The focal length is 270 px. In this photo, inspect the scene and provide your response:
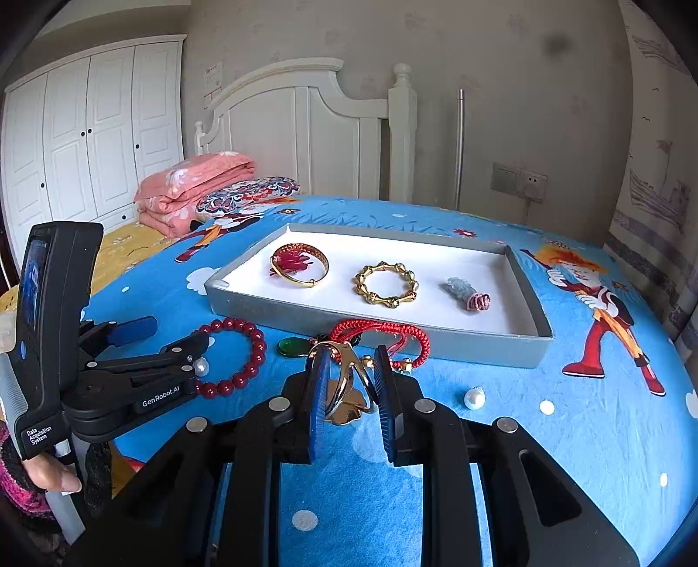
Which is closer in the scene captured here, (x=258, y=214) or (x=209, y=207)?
(x=258, y=214)

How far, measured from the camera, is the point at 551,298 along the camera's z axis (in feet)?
0.814

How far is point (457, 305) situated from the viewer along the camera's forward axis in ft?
0.786

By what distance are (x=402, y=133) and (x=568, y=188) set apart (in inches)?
21.78

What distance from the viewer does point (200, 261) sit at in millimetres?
343

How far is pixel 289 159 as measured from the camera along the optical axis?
1086 millimetres

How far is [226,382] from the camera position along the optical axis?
0.164 meters

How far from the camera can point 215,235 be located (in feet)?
1.409

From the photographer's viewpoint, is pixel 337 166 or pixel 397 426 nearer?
pixel 397 426

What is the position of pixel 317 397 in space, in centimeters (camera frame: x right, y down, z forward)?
(-1.1, 3.5, 8.1)

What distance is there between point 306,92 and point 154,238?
0.916 m

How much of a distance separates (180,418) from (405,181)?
864 millimetres

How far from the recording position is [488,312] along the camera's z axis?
0.753 feet

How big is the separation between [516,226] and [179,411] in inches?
23.49

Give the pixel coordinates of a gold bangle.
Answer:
(349, 384)

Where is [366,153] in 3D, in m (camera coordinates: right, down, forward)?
(0.054, -0.479, 0.873)

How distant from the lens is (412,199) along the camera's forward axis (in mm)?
904
